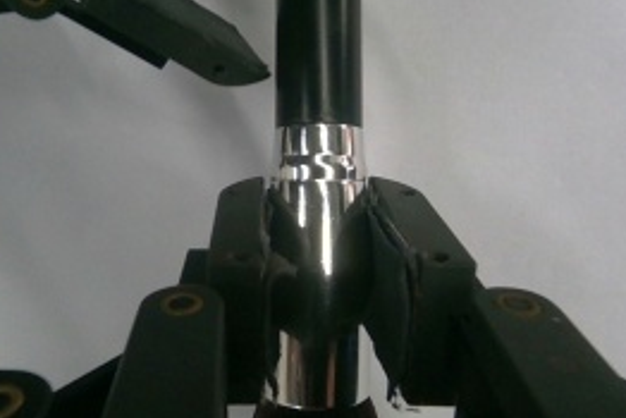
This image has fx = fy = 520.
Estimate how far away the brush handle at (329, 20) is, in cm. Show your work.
True size ≈ 1.3 cm
Edges: (278, 20), (359, 20)
Size in pixels = 359 - 278 = 81 px
Distance from the camera = focal length * true size / size in pixels = 520 * 1.3 / 81 = 8.3 cm
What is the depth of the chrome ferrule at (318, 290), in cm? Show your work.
True size ≈ 4.4 cm
Edges: (317, 407), (321, 125)
Size in pixels = sqrt((321 - 317)^2 + (407 - 125)^2) = 282 px
Distance from the camera = focal length * true size / size in pixels = 520 * 4.4 / 282 = 8.1 cm
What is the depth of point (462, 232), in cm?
14.8
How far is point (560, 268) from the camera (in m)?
0.15
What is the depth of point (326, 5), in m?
0.08
